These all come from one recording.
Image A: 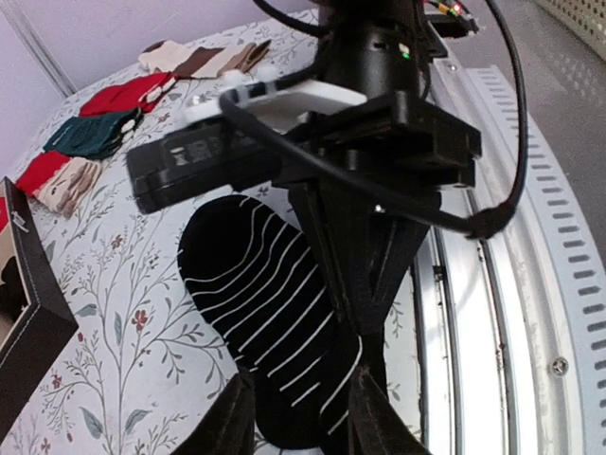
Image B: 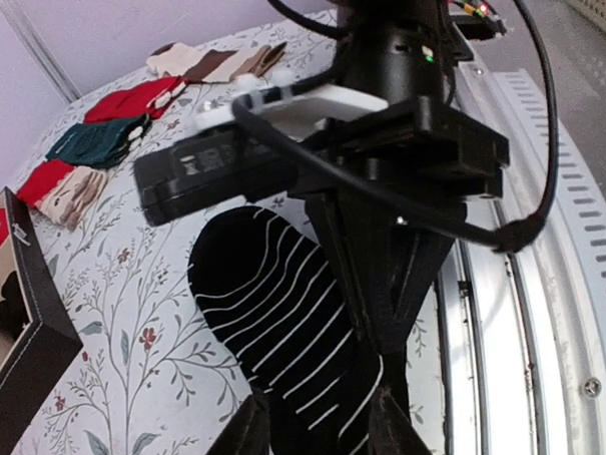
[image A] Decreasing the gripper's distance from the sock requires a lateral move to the left.
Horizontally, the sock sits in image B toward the left.
